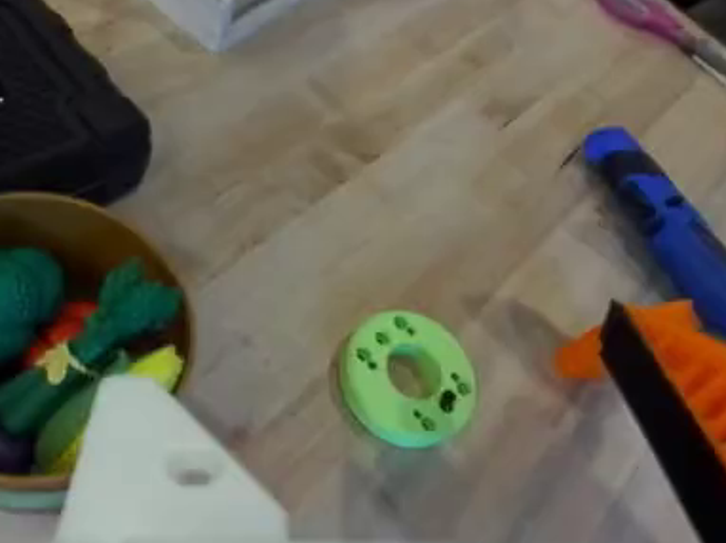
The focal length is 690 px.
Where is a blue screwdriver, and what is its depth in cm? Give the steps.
Location: (713, 281)
Endpoints: (656, 258), (704, 222)
Span in pixels = √((704 − 656)² + (258 − 222)²) = 60 px
Real span ≈ 4.6 cm
Distance = focal length × real span / span in pixels = 690 × 4.6 / 60 = 52.9 cm
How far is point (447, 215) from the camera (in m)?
0.537
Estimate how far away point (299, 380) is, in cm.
43.3
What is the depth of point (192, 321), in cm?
32.0
